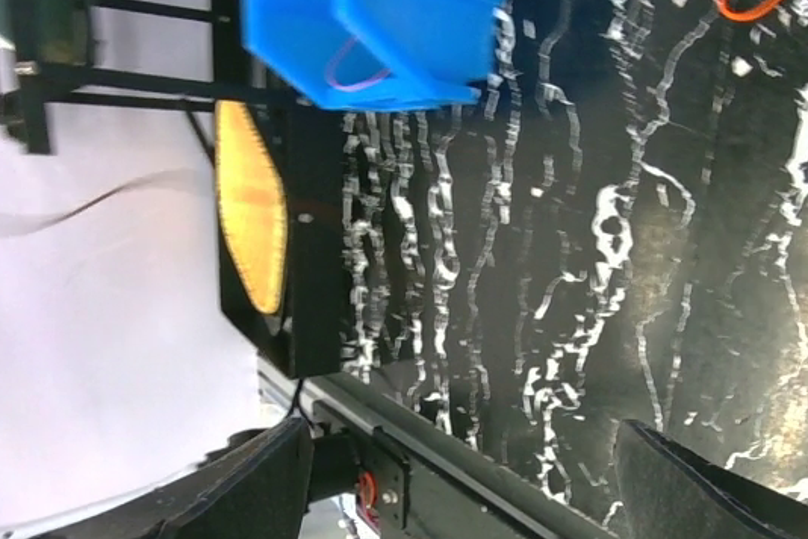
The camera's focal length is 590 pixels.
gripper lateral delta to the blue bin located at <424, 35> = left by 0.9 in
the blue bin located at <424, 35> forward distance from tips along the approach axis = 10.9 in
